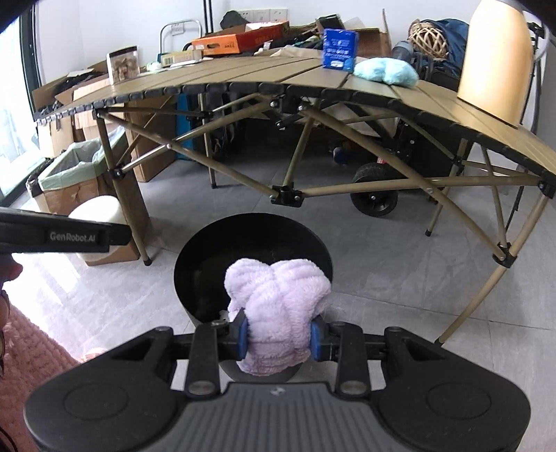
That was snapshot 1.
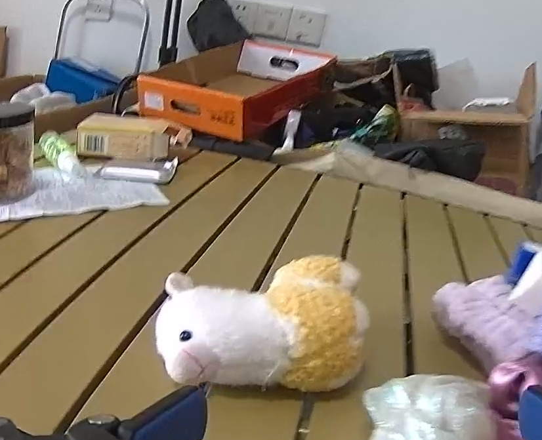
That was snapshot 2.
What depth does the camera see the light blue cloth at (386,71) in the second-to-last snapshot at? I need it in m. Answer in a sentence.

The depth of the light blue cloth at (386,71) in the second-to-last snapshot is 0.270m.

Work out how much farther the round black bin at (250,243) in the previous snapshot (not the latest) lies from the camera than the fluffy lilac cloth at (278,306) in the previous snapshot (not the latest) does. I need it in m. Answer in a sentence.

The distance from the camera to the round black bin at (250,243) in the previous snapshot (not the latest) minus the distance to the fluffy lilac cloth at (278,306) in the previous snapshot (not the latest) comes out to 0.337m.

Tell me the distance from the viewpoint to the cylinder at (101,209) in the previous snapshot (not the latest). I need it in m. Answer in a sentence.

From where the picture was taken, the cylinder at (101,209) in the previous snapshot (not the latest) is about 0.179m away.

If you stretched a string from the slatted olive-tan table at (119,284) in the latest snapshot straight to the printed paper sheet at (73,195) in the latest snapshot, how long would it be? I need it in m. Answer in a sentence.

The direct distance between the slatted olive-tan table at (119,284) in the latest snapshot and the printed paper sheet at (73,195) in the latest snapshot works out to 0.190m.

